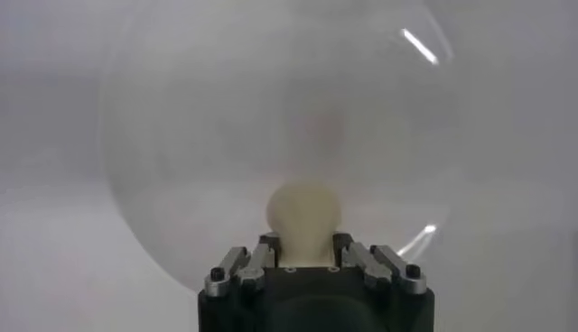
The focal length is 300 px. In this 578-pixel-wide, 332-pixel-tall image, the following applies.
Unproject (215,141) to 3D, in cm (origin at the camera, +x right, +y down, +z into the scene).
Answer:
(-6.9, -2.5, 26.9)

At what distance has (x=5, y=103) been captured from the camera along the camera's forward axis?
24.6cm

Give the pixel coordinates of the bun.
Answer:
(304,212)

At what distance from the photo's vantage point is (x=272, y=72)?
0.27 metres

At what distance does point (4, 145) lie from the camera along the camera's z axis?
0.816 ft

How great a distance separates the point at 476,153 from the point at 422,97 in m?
0.09

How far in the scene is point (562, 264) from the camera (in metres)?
0.35

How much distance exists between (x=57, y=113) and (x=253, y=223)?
19.3cm

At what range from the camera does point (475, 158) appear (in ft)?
1.04

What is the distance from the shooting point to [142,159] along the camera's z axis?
0.26 metres

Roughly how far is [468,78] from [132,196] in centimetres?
34.5

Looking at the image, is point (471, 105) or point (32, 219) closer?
point (32, 219)

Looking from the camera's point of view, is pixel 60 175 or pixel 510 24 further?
pixel 510 24

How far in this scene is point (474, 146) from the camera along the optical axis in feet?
1.03

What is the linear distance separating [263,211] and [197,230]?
0.06 metres

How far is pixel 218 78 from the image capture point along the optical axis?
0.26 metres

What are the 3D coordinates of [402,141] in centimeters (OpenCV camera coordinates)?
(11.0, -2.8, 30.0)
